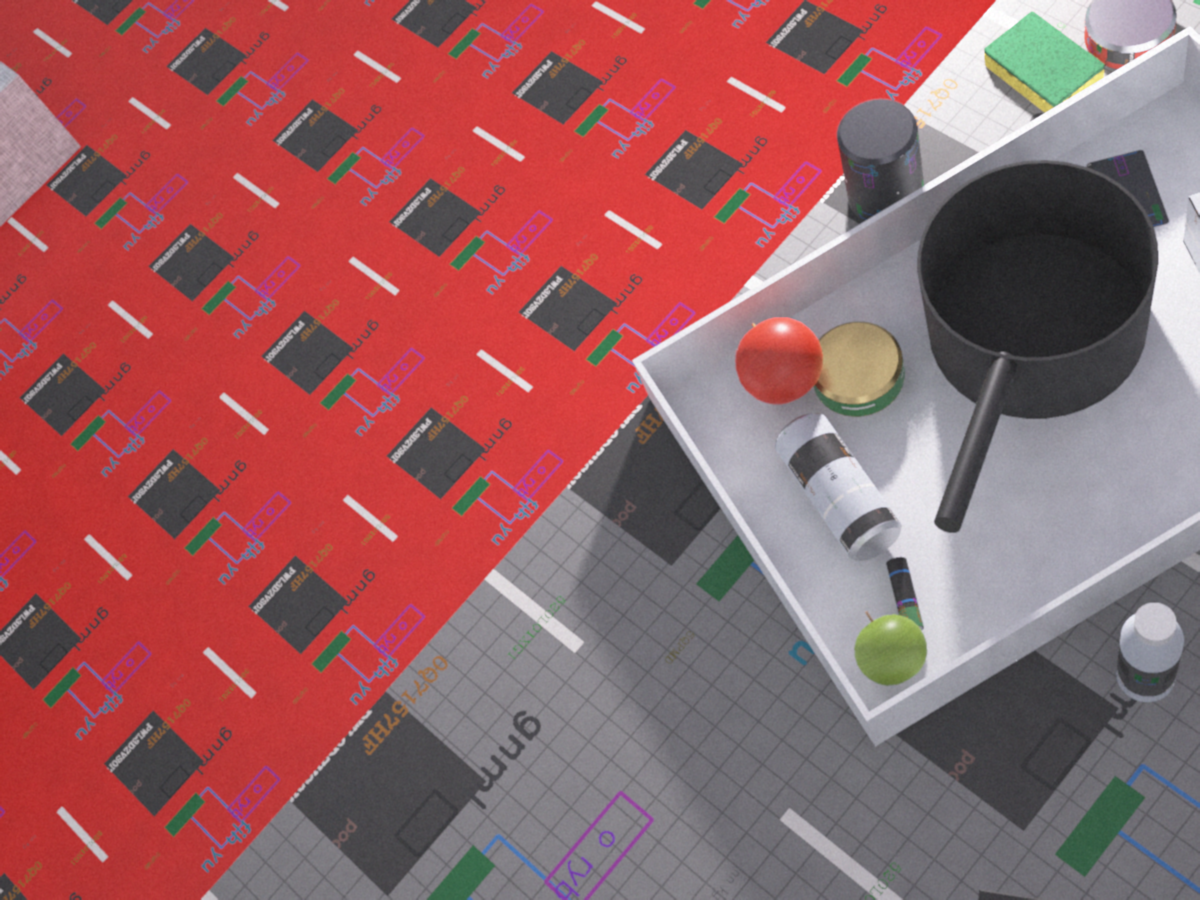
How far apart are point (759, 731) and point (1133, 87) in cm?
69.8

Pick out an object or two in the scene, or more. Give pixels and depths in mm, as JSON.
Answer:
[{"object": "bottle", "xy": [1149, 653], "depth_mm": 1245}]

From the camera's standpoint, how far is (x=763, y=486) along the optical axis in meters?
1.493

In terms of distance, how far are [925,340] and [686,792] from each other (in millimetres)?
471

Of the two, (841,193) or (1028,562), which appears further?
(841,193)

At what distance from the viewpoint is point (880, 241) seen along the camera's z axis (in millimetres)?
1533

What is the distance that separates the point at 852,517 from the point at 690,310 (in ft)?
4.214

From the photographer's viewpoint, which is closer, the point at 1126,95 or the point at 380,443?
the point at 1126,95

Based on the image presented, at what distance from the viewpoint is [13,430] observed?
2879 millimetres

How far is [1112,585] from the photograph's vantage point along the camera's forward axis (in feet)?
4.383

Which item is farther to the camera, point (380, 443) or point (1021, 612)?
point (380, 443)

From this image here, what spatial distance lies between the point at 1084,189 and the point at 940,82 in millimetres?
254

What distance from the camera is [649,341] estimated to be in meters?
2.647

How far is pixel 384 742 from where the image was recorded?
4.849 feet

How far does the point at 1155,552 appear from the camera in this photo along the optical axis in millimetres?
1322

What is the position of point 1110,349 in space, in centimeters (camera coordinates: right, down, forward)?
(42.6, -8.4, 136.8)

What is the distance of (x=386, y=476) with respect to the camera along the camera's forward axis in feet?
8.713

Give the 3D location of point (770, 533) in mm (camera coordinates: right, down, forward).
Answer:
(153, 75, 1471)
